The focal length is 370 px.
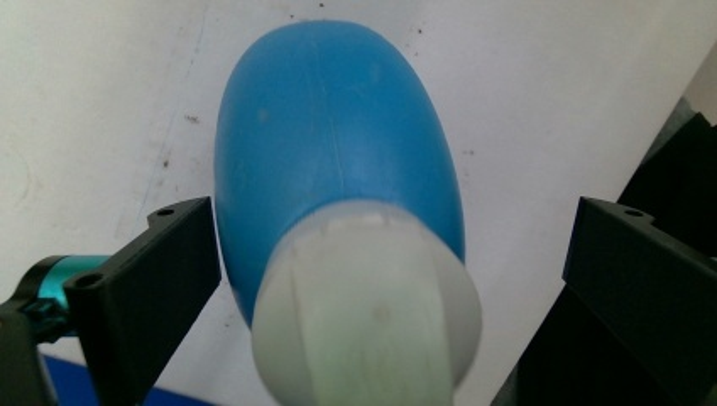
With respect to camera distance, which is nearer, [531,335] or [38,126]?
[38,126]

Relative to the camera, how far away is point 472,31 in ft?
0.738

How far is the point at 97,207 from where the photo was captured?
0.732 feet

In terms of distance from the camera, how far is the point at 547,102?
24.3 cm

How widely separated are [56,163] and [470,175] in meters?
0.256

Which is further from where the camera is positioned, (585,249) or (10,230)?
(10,230)

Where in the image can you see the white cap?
(367,313)

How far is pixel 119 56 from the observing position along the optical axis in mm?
204

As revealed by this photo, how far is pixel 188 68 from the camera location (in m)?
0.210

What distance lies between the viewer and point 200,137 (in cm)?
22.1

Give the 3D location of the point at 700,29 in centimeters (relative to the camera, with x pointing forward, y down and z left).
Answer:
(24.3, -11.5, -22.7)

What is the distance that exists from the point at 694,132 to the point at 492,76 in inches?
11.63

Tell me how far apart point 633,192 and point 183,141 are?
1.371ft

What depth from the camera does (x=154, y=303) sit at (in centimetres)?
7.3

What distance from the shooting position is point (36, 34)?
0.643 feet

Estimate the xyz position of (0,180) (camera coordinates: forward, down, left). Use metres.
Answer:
(0.212, -0.013, 0.208)

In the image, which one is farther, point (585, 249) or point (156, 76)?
point (156, 76)

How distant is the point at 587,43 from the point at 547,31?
3.0 cm
